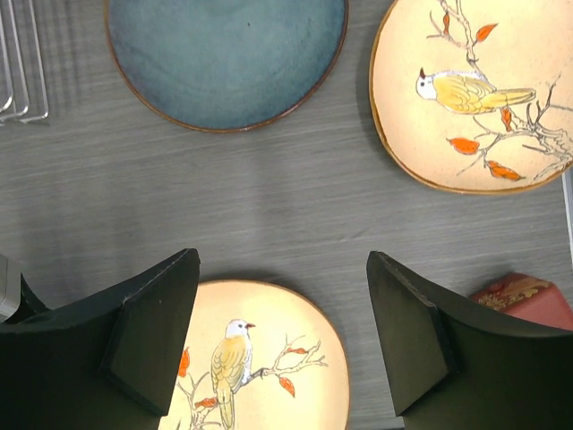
Taking depth into account, what's the distance between the surface at column 12, row 148 and the surface at column 506, row 233 (inches)? Format: JSON
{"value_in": 18.7}
how far away is the surface at column 86, row 384 from the camera in this shot
[inches] Format: JSON
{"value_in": 2.6}
Is the camera closer to the surface at column 82, row 26 than to the surface at column 162, row 291? Format: JSON
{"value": false}
camera to the surface at column 535, row 167 distance pls
[inches] Format: JSON
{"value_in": 11.7}
